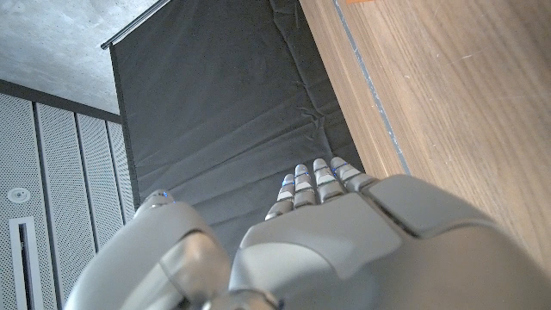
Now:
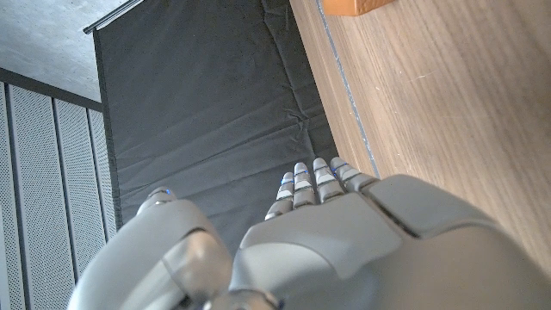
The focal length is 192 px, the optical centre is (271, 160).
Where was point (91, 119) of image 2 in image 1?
[110, 130]
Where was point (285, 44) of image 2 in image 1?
[296, 42]
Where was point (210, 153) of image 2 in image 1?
[225, 157]
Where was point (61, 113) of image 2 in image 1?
[83, 126]
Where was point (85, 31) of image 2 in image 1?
[102, 47]
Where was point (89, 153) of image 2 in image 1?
[110, 163]
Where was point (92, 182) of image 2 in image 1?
[113, 191]
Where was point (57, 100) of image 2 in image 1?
[79, 114]
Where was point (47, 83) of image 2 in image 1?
[70, 99]
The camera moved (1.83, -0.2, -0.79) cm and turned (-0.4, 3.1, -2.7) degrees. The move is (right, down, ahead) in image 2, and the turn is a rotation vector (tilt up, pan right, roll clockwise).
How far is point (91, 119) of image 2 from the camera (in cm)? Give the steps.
Same point in image 1: (110, 130)
Lens distortion: small
Corrected for the turn = (110, 130) rotated by (0.4, -3.1, 2.7) degrees = (93, 119)
Parallax in x = 93 - 91 = 2 px, too small to triangulate
Depth by eye ≈ 134.3 cm
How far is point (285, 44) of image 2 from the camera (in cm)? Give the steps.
Same point in image 1: (296, 42)
Lens distortion: small, but non-square pixels can throw off triangulation
Depth by eye ≈ 66.4 cm
